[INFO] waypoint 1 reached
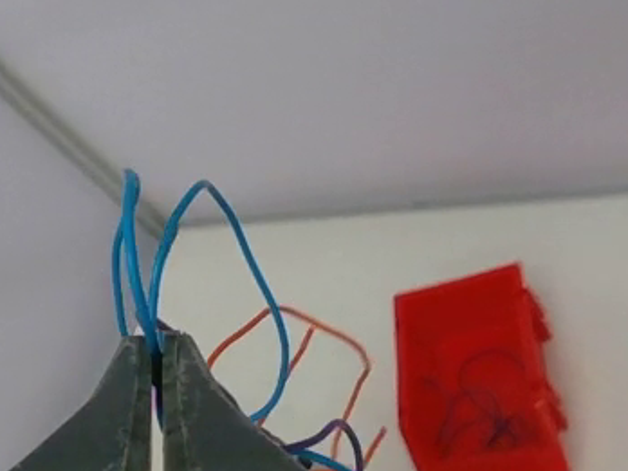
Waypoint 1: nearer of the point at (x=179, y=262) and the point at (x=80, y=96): The point at (x=80, y=96).
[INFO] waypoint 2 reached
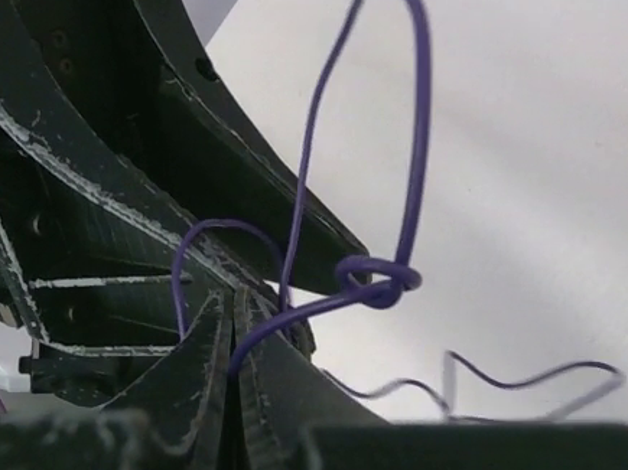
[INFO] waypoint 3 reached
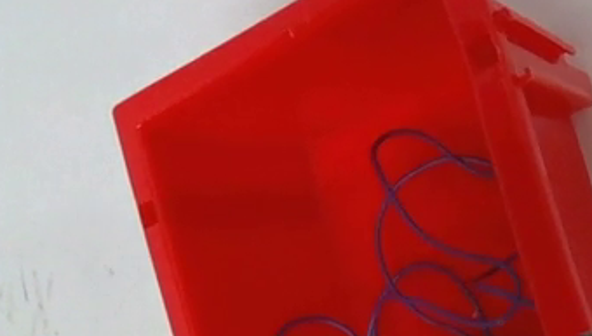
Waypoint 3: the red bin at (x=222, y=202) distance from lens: 10 inches.
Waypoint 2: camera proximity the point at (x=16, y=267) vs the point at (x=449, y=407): The point at (x=16, y=267).
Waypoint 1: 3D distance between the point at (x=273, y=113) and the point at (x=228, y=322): 11 inches.
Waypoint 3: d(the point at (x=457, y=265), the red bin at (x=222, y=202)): 3 inches.
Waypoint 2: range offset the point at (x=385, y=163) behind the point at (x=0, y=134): 13 inches.
